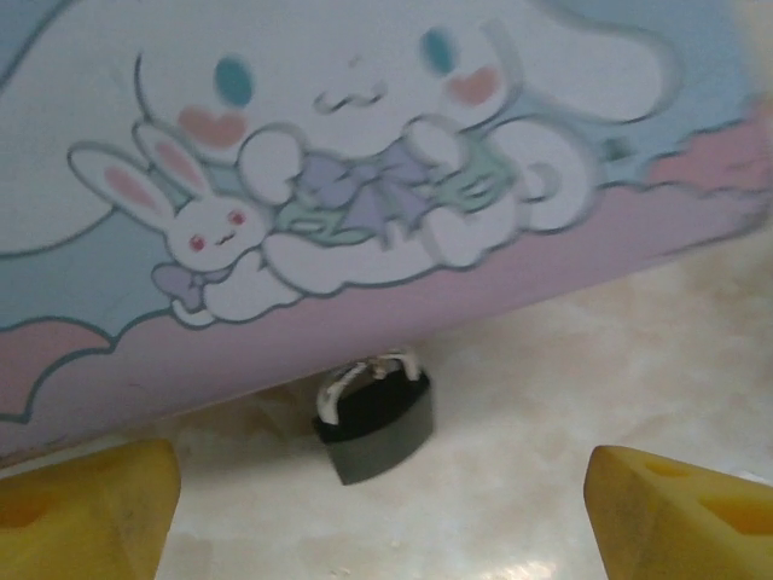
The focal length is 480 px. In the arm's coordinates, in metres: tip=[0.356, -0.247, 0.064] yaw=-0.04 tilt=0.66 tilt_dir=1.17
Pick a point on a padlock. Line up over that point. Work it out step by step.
Padlock: pixel (376, 417)
Where the gripper would land: (357, 449)
Error right in the picture ≈ 0.005 m
Error up in the picture ≈ 0.008 m
Picture right, in the arm's axes = (cos(yaw), sin(yaw)) = (cos(-0.04), sin(-0.04)) = (0.999, -0.040)
Picture up, in the arm's axes = (-sin(yaw), cos(yaw)) = (0.040, 0.999)
Move = error right × picture right + error up × picture up = 0.005 × (0.999, -0.040) + 0.008 × (0.040, 0.999) = (0.005, 0.008) m
Target = tip + move = (0.356, -0.247) + (0.005, 0.008) = (0.361, -0.239) m
Length of the move = √(0.005² + 0.008²) = 0.009 m
Already lined up (within 0.02 m)? 0.009 < 0.02, so yes
